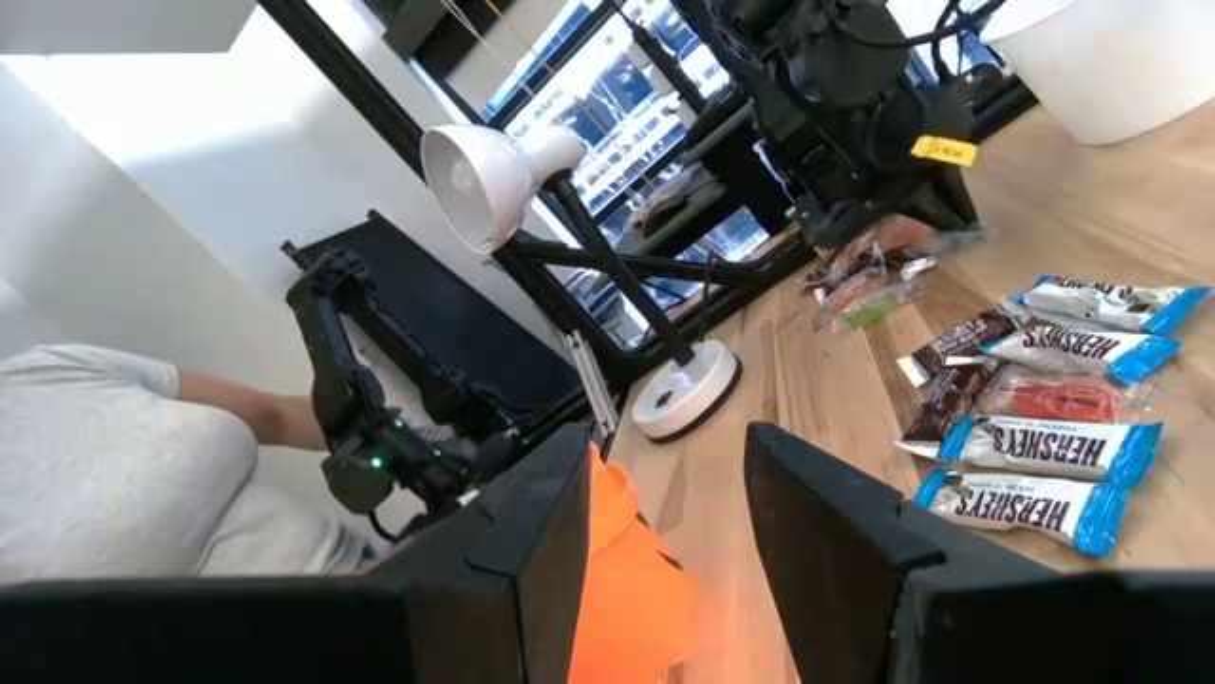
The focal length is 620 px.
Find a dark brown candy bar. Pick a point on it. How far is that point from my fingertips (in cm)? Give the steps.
Where the fingertips would meet: at (674, 450), depth: about 10.9 cm
Dark brown candy bar: at (990, 325), depth: about 38.8 cm
Ahead = object depth - fingertip depth = 38.8 - 10.9 = 27.9 cm
Right of the fingertips: about 22.6 cm
Down from the fingertips: about -3.0 cm
Distance = sqrt(ahead^2 + right^2 + down^2) = sqrt(27.9^2 + 22.6^2 + (-3.0)^2) = 36.0 cm
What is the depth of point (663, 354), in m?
0.873
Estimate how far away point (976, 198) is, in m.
0.554
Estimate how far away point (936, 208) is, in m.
0.502
